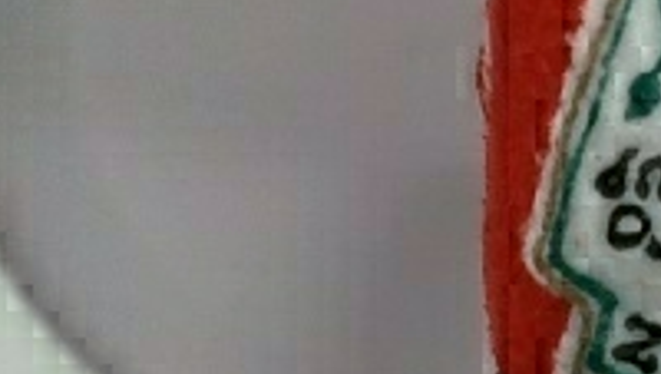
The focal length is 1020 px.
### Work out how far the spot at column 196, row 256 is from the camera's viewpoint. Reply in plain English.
Close to 27.2 centimeters.

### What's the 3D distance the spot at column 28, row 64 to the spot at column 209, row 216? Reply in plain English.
About 5.9 centimeters, straight-line.

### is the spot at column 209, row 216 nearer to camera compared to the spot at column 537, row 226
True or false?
false

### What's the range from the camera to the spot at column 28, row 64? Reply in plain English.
Around 27.5 centimeters.

